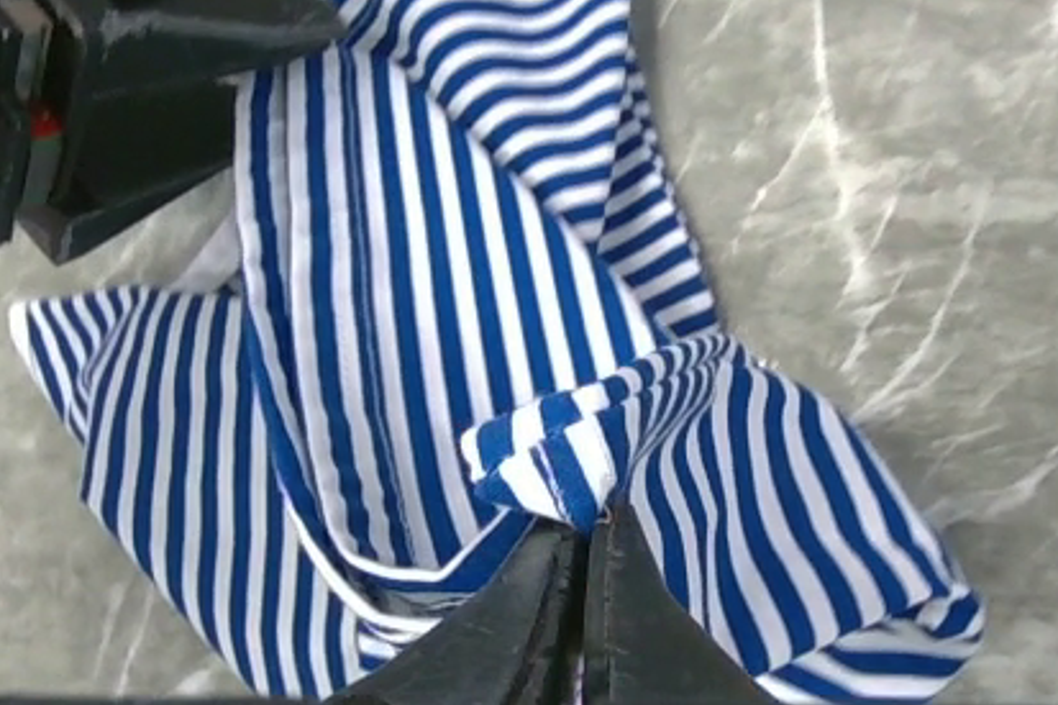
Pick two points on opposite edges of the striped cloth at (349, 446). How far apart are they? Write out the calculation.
Real size ≈ 19.0 cm
Opposite edges: (132, 554), (701, 272)
Size in pixels = √((701 − 132)² + (554 − 272)²) = 635 px
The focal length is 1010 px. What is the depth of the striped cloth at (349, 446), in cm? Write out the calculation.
Depth = focal length × real size ÷ size in pixels = 1010 × 19.0 ÷ 635 = 30.2 cm
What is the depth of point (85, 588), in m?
0.345
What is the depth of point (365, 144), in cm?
29.2
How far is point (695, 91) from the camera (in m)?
0.297
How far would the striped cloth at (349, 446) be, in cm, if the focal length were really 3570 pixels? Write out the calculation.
Depth = focal length × real size ÷ size in pixels = 3570 × 19.0 ÷ 635 = 106.8 cm
